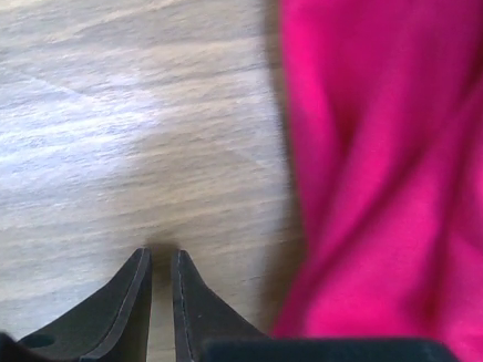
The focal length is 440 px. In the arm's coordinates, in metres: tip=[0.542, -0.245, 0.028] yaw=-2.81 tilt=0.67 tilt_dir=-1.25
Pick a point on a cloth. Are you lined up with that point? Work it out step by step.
Cloth: pixel (406, 28)
Where the gripper would land if lowered straight down: (161, 256)
Gap right in the picture ≈ 0.074 m
Gap up in the picture ≈ 0.074 m
Picture right, in the arm's axes = (cos(yaw), sin(yaw)) = (cos(-2.81), sin(-2.81)) = (-0.946, -0.326)
Picture up, in the arm's axes = (-sin(yaw), cos(yaw)) = (0.326, -0.946)
Move = gap right * picture right + gap up * picture up = 0.074 * (-0.946, -0.326) + 0.074 * (0.326, -0.946) = (-0.046, -0.094) m
New position = tip + move = (0.542, -0.245) + (-0.046, -0.094) = (0.496, -0.339) m
Length of the move = sqrt((-0.046)^2 + (-0.094)^2) = 0.105 m
Lined up (within 0.02 m)? 0.105 >= 0.02, so no
